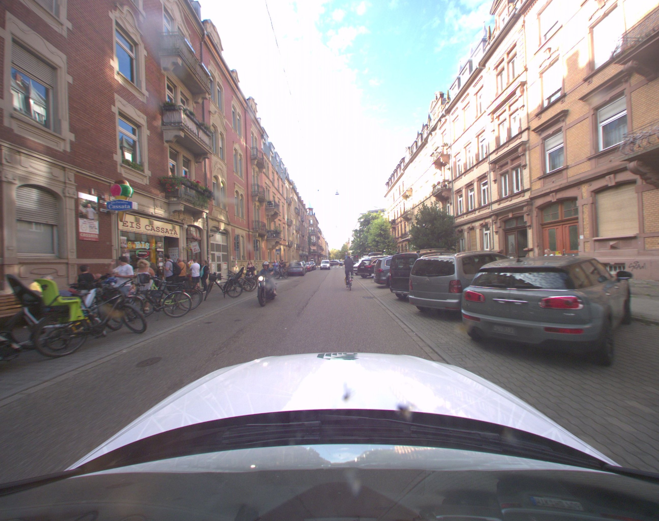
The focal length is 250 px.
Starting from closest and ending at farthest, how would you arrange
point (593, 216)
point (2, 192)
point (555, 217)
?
point (2, 192)
point (593, 216)
point (555, 217)

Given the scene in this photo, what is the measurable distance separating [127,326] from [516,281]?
25.7 feet

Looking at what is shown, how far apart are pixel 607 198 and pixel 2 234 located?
20.9m

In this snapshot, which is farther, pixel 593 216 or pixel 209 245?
pixel 209 245

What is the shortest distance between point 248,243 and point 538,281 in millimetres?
21749

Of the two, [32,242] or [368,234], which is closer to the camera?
[32,242]

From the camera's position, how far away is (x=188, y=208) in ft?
43.6

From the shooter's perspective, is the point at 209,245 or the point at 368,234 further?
the point at 368,234

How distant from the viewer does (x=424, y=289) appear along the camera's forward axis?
639 centimetres

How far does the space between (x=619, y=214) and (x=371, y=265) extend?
13.5 m

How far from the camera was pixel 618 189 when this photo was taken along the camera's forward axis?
1050 cm

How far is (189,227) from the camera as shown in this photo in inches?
547

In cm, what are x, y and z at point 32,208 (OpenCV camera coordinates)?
(-826, -136, 675)

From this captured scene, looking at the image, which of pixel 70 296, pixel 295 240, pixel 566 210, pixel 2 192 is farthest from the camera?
pixel 295 240

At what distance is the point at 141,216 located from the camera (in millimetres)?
10159

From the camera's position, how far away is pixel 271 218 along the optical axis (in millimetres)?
30580

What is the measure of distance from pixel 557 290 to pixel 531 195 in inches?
585

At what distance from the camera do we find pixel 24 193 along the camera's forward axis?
6584mm

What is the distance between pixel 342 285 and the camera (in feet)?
50.7

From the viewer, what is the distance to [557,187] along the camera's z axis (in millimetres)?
12921

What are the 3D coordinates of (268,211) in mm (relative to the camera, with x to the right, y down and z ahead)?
(-7572, -5378, 28369)

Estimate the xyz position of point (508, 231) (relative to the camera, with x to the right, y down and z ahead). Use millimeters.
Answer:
(12239, -1937, 17345)

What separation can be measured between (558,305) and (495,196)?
18.0m
